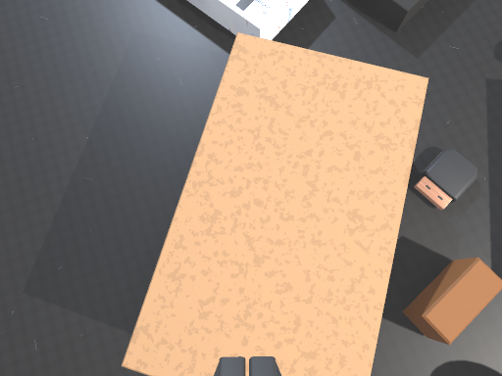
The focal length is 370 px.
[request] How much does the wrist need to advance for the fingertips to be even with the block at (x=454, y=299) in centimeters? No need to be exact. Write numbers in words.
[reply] Nine centimetres.
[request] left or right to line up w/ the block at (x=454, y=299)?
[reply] Right.
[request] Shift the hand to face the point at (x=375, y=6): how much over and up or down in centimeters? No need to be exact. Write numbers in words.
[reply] Right by eleven centimetres, up by eleven centimetres.
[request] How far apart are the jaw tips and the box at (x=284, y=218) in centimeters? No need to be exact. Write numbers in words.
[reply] Ten centimetres.
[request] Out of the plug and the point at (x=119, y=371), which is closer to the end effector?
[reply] The point at (x=119, y=371).
